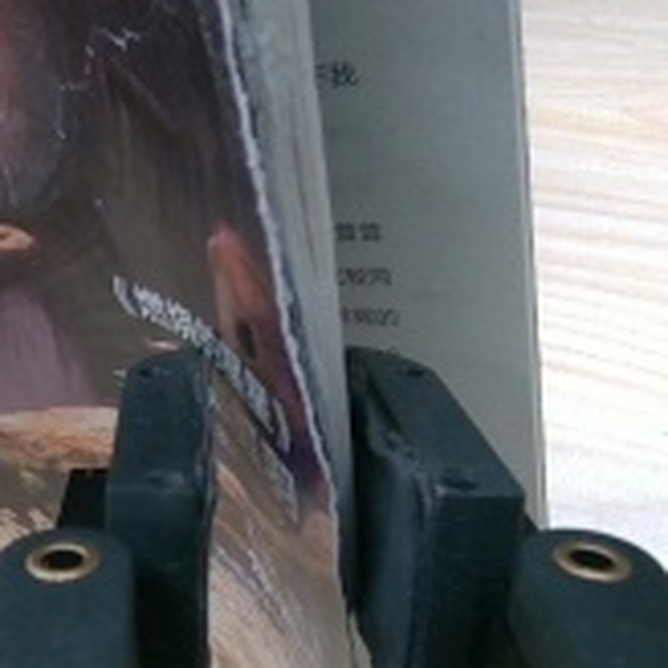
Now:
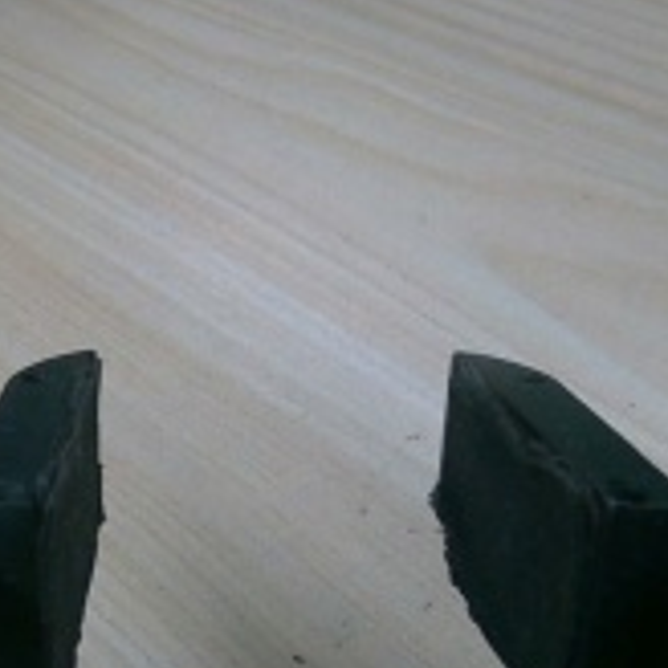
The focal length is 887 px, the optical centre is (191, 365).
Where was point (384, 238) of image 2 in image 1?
hidden
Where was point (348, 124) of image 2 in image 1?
hidden
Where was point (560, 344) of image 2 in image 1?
hidden
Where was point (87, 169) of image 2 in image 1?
hidden
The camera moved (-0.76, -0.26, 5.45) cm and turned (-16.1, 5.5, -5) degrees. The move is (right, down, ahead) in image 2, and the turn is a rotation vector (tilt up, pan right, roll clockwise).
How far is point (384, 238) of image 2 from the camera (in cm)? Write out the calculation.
In image 1: hidden, so can't triangulate
Depth by eye ≈ 18.4 cm
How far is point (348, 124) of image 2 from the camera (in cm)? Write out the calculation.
In image 1: hidden, so can't triangulate
Depth by eye ≈ 20.4 cm
